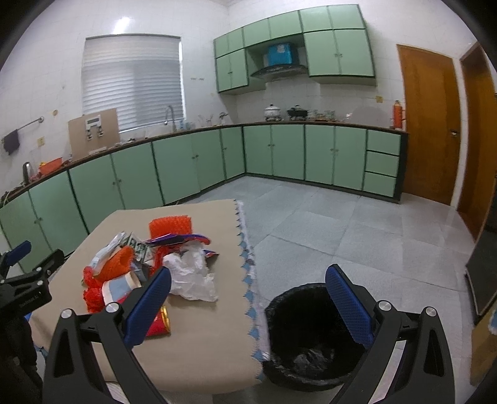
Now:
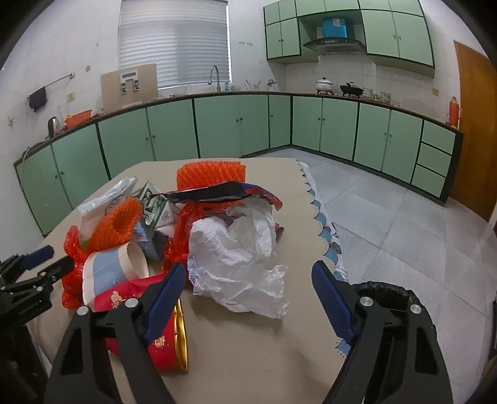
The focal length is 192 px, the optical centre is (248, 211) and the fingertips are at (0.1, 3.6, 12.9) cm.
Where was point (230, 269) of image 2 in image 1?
[184, 277]
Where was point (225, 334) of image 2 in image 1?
[188, 313]
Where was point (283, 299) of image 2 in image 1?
[215, 290]
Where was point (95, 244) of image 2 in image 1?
[107, 276]
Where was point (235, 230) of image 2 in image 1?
[184, 258]
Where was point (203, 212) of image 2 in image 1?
[168, 250]
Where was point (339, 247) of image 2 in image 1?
[253, 261]
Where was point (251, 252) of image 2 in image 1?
[193, 268]
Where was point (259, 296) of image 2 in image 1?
[200, 289]
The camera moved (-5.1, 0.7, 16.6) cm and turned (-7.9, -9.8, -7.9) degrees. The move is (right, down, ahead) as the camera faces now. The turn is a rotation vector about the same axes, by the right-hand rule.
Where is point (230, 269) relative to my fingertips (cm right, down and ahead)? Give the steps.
In image 1: (184, 277)
Lens distortion: too large to triangulate
Depth by eye ≈ 16.2 cm
Right of the camera ≈ -1.6 cm
Down from the camera ≈ 5.1 cm
Offset = (right, down, depth) − fingertips = (-1.6, 5.1, 16.2) − (0.1, 3.6, 12.9) = (-1.7, 1.5, 3.3) cm
Between the fingers? no
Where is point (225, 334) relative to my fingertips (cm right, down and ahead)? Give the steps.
In image 1: (188, 313)
Lens distortion: significant, but it mostly cancels in the depth
Without the rotation = (188, 313) rotated by (7.9, 9.8, 7.9) degrees = (215, 272)
Shift in y = 272 − 334 = -62 px
Pixels from centre = 272 − 211 = 61 px
Depth = (focal length × move down − pixels from centre × move ahead) ÷ shift = (192 × 0.7 − 61 × 16.6) ÷ (-62) = (134.4 − 1012.6) ÷ (-62) = -878.2 ÷ (-62) = 14.2 cm
Right of the camera ≈ -2.0 cm
Down from the camera ≈ 10.8 cm
Offset = (right, down, depth) − fingertips = (-2.0, 10.8, 14.2) − (0.1, 3.6, 12.9) = (-2.1, 7.2, 1.3) cm
Between the fingers? no
